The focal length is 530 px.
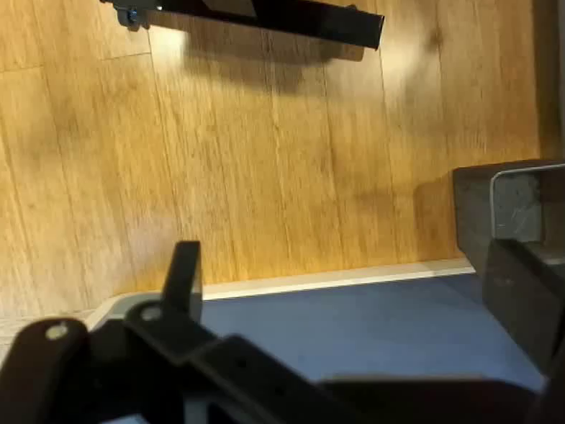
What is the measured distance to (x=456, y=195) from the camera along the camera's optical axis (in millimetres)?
1282

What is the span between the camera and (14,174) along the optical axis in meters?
1.325

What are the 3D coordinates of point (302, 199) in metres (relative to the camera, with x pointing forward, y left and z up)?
(1.305, -0.048, 0.030)

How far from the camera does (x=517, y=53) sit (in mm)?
1216

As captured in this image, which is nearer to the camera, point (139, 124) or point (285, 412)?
point (285, 412)

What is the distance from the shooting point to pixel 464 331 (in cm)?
94.0

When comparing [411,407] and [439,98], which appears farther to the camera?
[439,98]

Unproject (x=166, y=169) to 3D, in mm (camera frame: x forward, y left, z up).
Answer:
(1304, 291, 107)

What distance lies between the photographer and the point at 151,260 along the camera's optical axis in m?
1.355

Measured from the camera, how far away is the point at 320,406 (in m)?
0.081

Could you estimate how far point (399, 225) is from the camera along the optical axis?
1.308m

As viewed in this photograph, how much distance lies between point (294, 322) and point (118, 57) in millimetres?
751

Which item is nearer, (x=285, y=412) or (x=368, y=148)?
(x=285, y=412)

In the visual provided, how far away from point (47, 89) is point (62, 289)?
526 mm

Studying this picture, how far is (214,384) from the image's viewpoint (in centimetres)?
8.7

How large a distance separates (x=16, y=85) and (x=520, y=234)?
1282mm

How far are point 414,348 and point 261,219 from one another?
0.540 m

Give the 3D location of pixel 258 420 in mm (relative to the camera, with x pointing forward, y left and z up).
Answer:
(80, 4, -31)

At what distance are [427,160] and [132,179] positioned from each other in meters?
0.723

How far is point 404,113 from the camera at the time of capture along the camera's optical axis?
1.253m
